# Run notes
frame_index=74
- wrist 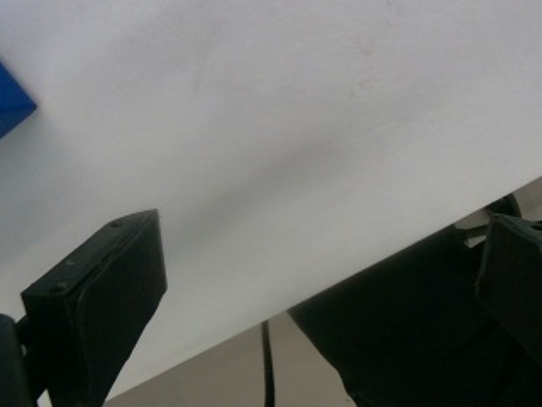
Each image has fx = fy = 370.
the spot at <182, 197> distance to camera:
17 cm.
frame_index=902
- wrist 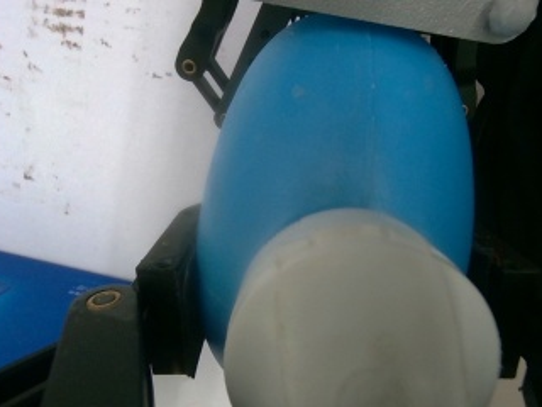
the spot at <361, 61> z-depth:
7 cm.
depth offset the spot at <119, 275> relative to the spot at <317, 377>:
29 cm.
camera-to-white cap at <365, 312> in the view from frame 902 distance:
5 cm.
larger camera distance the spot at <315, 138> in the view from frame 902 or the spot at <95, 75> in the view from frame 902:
The spot at <95, 75> in the view from frame 902.
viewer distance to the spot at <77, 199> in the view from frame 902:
32 cm.
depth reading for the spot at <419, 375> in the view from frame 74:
30 cm.
